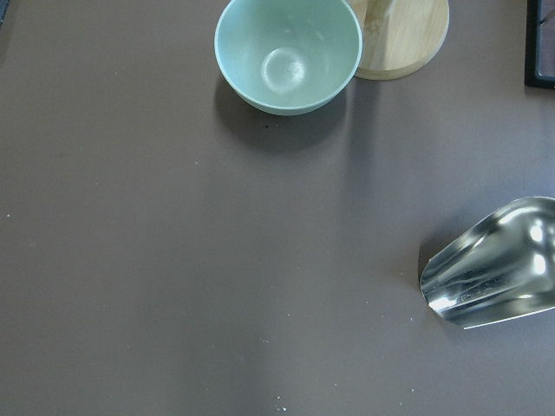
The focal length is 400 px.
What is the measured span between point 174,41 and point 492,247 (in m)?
0.37

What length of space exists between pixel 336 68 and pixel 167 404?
0.35 m

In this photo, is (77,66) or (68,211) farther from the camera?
(77,66)

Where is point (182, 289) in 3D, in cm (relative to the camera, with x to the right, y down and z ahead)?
(-9.1, 7.9, 37.9)

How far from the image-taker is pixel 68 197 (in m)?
0.39

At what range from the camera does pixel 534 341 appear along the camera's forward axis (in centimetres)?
37.1

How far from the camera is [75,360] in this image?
36.7 cm

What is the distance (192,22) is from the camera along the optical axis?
1.403 feet

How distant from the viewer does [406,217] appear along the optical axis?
39.0 centimetres

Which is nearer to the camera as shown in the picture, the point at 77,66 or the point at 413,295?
the point at 413,295

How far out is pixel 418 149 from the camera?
0.40 m

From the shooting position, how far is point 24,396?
0.36m

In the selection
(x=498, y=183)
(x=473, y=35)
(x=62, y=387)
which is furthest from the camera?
(x=473, y=35)

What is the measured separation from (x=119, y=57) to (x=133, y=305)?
0.26 meters

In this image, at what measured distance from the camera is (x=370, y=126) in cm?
40.7

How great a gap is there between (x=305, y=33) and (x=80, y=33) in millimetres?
239

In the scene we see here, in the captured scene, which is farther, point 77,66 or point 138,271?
point 77,66

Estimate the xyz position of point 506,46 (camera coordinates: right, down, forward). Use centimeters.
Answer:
(24.1, -17.0, 42.3)

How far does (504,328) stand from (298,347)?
19.2 cm

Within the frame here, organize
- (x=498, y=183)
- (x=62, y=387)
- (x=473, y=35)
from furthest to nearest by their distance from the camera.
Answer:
(x=473, y=35), (x=498, y=183), (x=62, y=387)

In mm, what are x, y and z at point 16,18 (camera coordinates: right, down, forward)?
(-282, -203, 429)

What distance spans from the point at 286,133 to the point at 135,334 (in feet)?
0.79

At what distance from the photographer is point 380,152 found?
1.320ft
